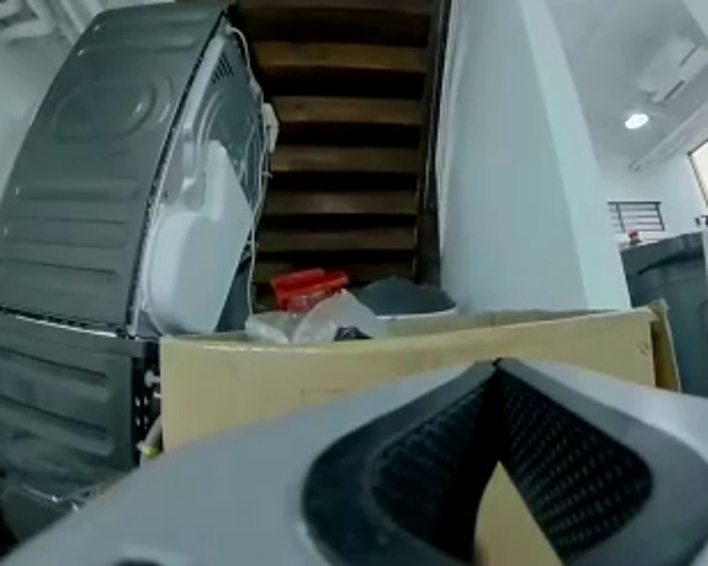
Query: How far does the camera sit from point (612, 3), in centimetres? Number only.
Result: 247.9
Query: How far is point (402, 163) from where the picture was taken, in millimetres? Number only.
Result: 1725
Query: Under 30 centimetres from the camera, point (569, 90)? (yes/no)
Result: no
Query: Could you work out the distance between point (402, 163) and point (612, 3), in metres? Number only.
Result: 3.958
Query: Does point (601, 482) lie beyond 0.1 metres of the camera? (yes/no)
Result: no
